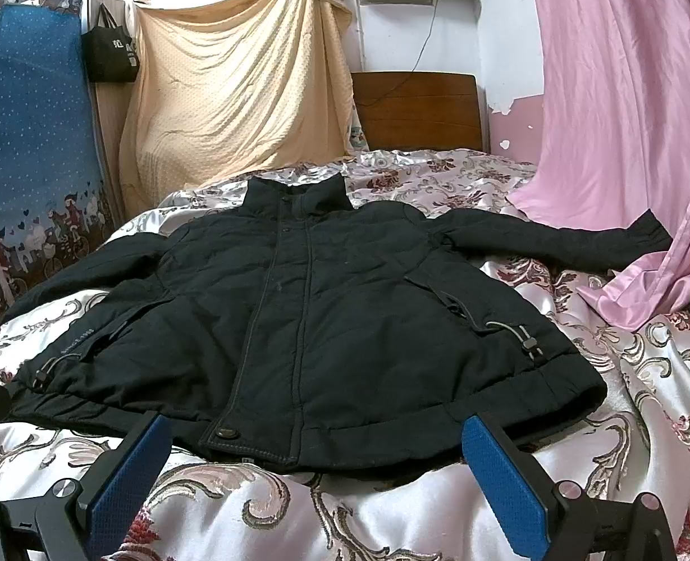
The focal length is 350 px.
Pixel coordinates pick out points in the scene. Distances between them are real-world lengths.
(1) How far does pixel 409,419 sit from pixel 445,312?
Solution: 11.4 cm
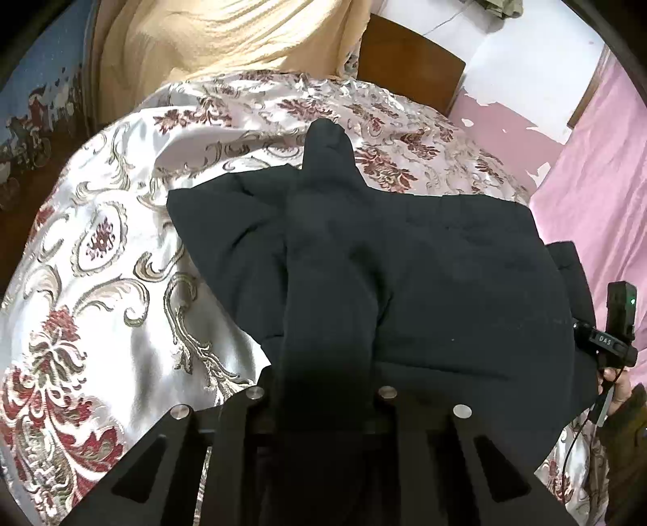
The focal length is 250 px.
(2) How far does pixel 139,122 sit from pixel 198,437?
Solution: 38.9 cm
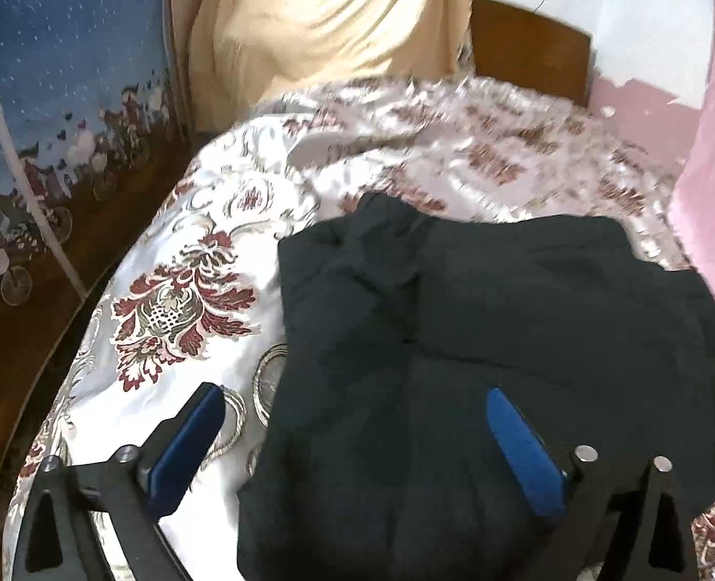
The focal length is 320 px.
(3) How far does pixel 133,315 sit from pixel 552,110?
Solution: 157.5 cm
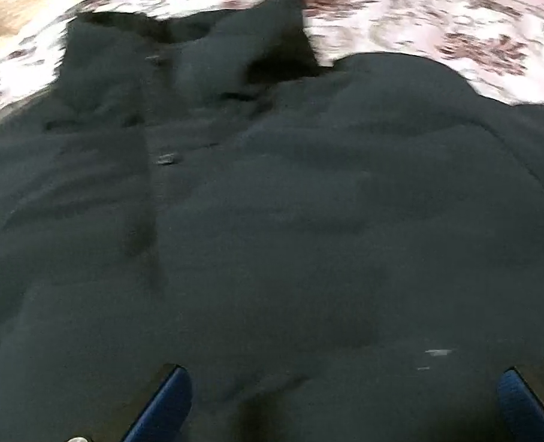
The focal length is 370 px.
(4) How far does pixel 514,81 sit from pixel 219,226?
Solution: 42.4 cm
